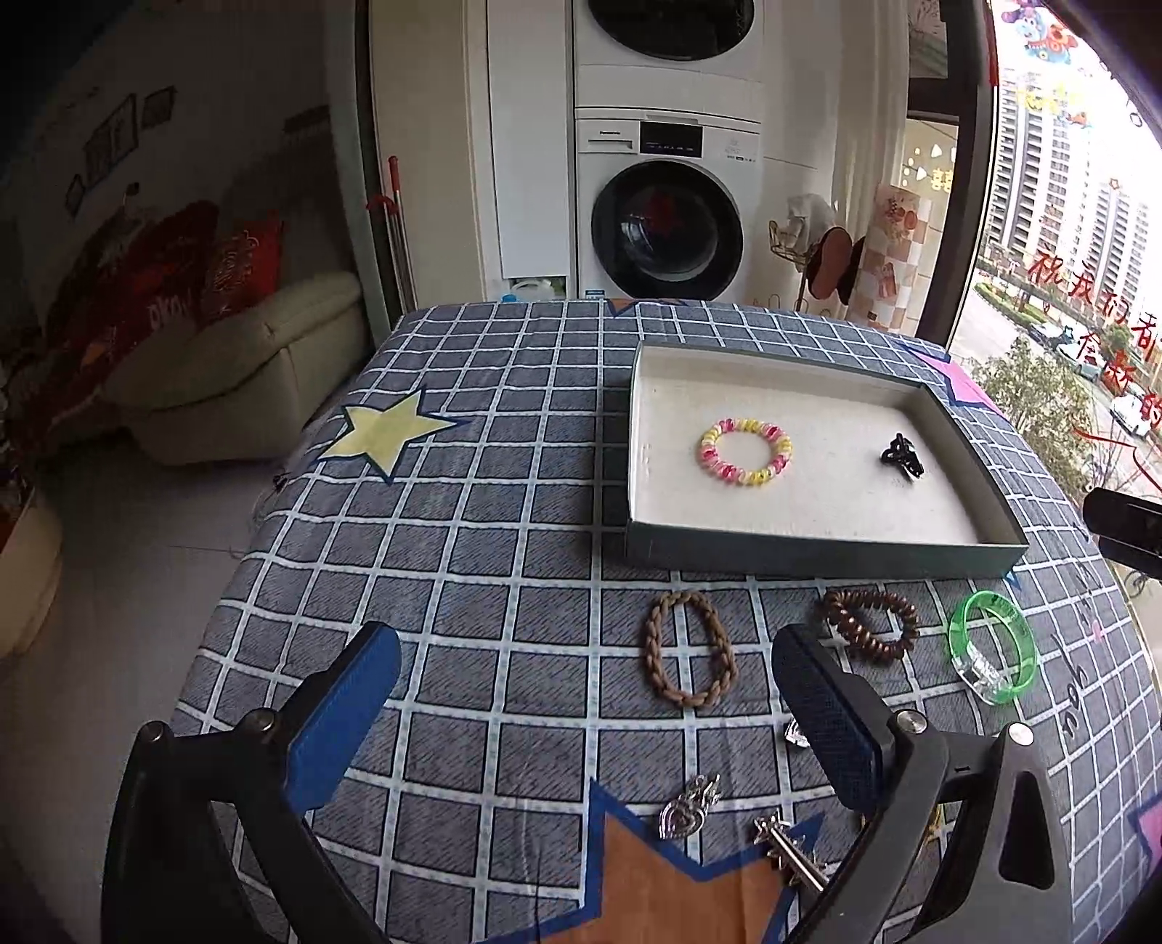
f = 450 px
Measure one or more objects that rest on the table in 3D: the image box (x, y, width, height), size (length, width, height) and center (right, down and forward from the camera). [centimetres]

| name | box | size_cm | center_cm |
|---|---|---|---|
| brown braided bracelet | [822, 589, 97, 73] | [5.8, 3.5, 2.1] | [15.1, 7.7, 19.0] |

